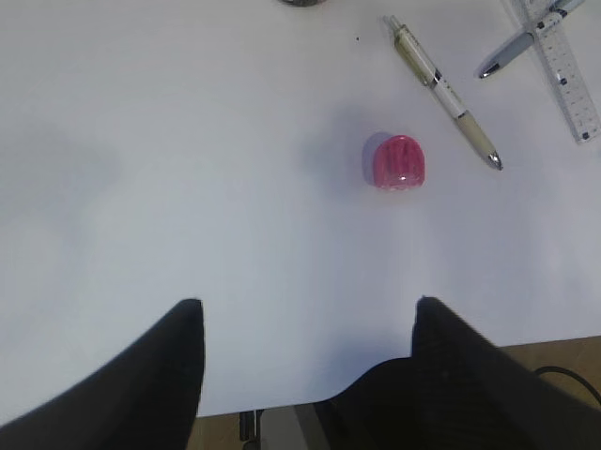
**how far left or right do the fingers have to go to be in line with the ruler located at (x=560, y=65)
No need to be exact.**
Right 21 centimetres.

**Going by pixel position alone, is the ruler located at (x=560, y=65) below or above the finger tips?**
Above.

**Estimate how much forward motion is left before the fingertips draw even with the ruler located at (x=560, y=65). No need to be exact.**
30 centimetres.

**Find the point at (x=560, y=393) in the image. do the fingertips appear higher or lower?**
Higher.

